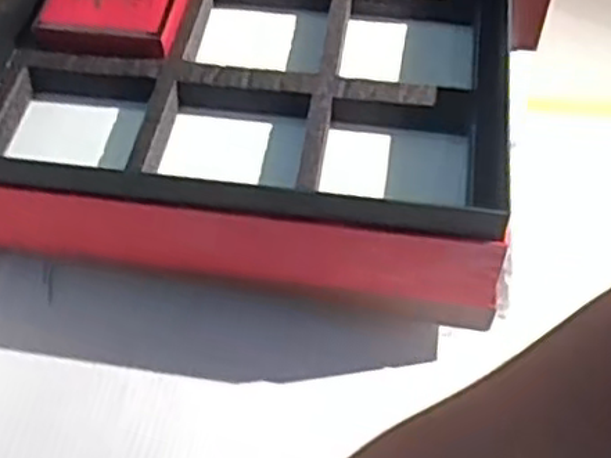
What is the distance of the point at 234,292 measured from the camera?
56.0cm

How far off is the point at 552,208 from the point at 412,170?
168.3 centimetres

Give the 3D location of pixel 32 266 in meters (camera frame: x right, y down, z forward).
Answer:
(-0.190, 0.026, 0.574)

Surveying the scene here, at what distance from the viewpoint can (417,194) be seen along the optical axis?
59.5 cm

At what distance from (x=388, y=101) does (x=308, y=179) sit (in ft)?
0.267

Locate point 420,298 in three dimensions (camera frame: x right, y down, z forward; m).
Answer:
(0.071, 0.043, 0.518)

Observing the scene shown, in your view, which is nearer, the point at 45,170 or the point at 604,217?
the point at 45,170

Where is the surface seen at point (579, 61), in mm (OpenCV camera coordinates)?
(674, -413, 2058)

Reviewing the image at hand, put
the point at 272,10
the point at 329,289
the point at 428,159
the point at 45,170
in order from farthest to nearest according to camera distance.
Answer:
1. the point at 272,10
2. the point at 428,159
3. the point at 329,289
4. the point at 45,170

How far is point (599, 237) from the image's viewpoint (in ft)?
7.327

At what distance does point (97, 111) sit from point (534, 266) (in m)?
1.834

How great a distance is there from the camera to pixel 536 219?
7.190 feet

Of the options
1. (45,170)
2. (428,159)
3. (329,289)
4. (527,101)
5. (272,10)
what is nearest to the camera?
(45,170)

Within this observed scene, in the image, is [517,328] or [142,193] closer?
[142,193]

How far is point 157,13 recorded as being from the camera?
0.583 m

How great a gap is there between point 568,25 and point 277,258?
1830 mm

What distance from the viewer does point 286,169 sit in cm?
59.6

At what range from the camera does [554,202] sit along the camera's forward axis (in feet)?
7.120

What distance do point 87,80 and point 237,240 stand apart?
0.179 meters

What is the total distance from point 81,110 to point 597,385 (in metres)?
0.406

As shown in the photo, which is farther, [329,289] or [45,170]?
[329,289]

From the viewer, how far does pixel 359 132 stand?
57.9 centimetres

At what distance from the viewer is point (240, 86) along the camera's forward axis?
1.870 ft
